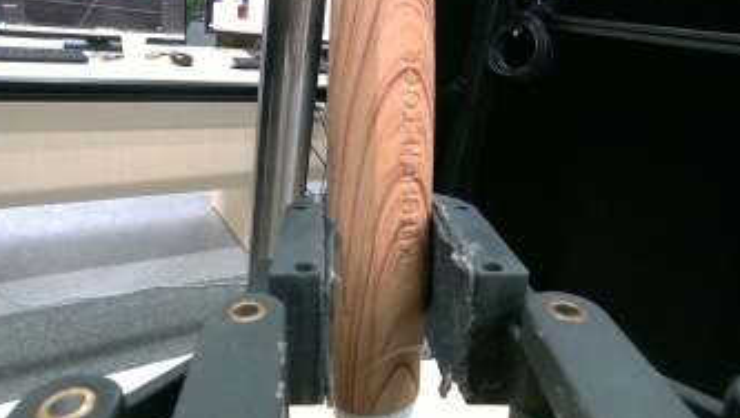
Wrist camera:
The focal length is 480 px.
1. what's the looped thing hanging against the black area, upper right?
It looks like a coiled cable.
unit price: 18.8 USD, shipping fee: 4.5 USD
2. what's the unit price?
18.8 USD
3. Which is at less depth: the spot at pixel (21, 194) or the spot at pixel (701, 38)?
spot at pixel (701, 38)
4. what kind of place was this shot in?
An office or lab workspace
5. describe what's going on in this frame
A dark gripper has its two jaws on either side of an upright wood-grain handle. Behind it on the left is a desk with a monitor, keyboard and mouse, next to a shiny metal post. The right side of the background is mostly black, with a coiled cable hanging near the top.
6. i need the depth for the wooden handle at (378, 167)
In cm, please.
9.3
